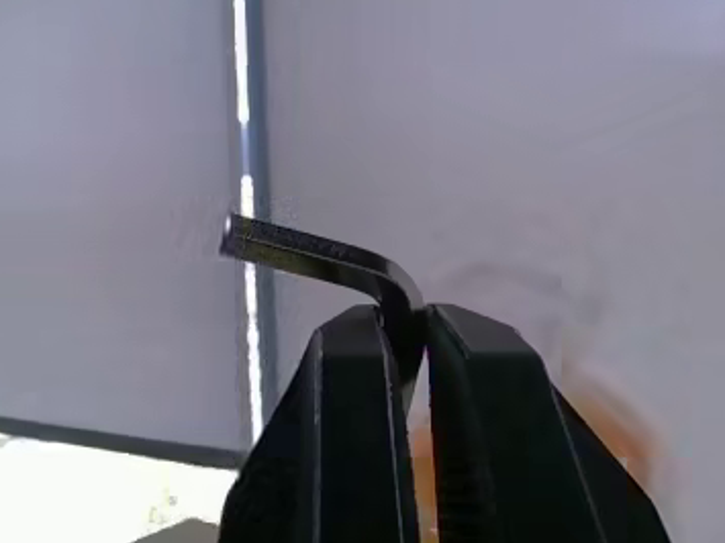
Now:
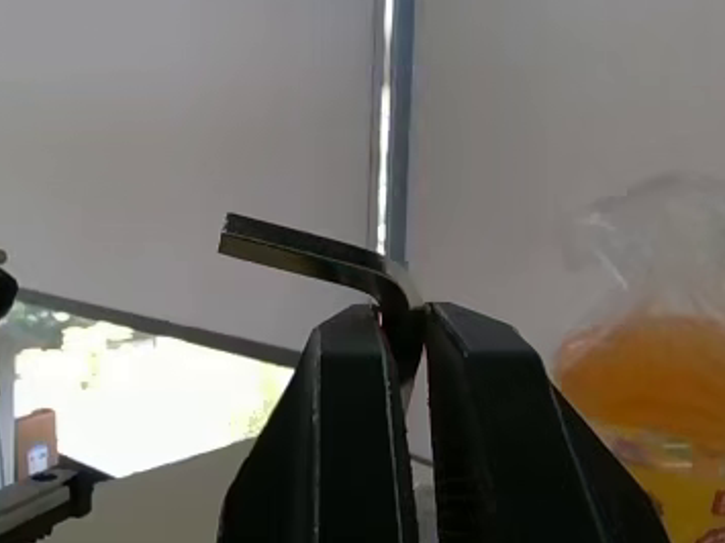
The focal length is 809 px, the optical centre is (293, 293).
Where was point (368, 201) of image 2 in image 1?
[236, 288]
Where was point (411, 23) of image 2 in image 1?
[262, 115]
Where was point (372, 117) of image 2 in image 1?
[232, 207]
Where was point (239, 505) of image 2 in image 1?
on the gripper
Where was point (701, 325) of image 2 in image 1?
hidden
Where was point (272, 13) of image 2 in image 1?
[127, 109]
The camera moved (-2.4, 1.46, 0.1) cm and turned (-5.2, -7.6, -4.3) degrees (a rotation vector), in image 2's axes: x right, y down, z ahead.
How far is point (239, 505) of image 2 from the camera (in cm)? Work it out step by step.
Match in image 1: it moves with the camera, so can't triangulate
Estimated depth ≈ 6.8 cm
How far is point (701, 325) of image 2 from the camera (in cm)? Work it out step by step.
Match in image 1: hidden, so can't triangulate
Estimated depth ≈ 43.0 cm
